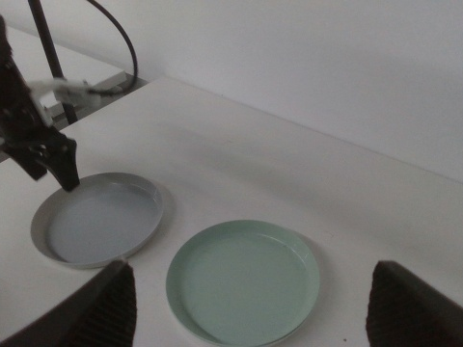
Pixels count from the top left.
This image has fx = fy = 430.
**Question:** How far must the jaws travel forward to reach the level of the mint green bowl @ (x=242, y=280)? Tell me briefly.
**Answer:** The gripper's remaining advance to be level with the mint green bowl @ (x=242, y=280) is 14.2 inches.

